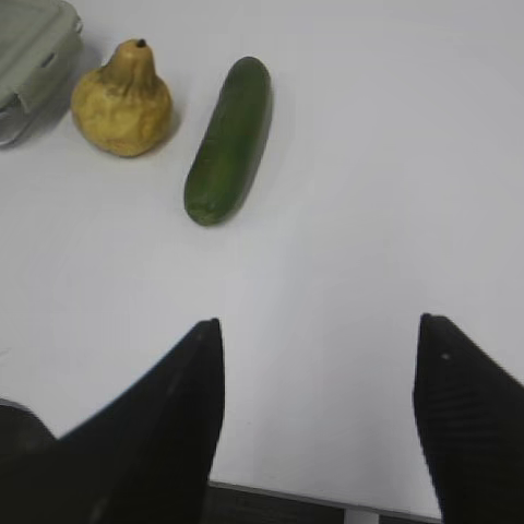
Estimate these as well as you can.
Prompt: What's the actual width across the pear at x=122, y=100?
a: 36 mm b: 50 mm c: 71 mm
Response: c

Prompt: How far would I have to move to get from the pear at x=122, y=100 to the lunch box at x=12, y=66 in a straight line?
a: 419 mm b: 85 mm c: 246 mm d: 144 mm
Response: b

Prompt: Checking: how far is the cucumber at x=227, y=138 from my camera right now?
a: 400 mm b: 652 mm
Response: a

